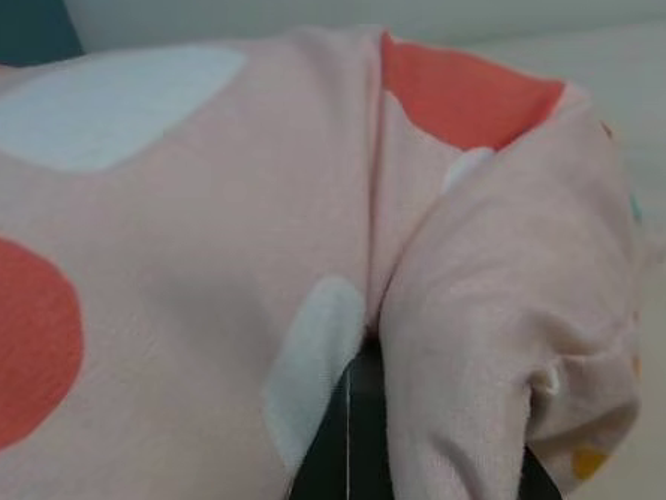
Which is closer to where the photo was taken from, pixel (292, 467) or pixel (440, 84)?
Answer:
Pixel (292, 467).
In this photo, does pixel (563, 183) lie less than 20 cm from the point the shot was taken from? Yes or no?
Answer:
Yes.
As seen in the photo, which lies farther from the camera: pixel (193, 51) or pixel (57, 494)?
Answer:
Pixel (193, 51).
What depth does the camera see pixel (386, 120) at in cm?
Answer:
Approximately 13.1 cm.
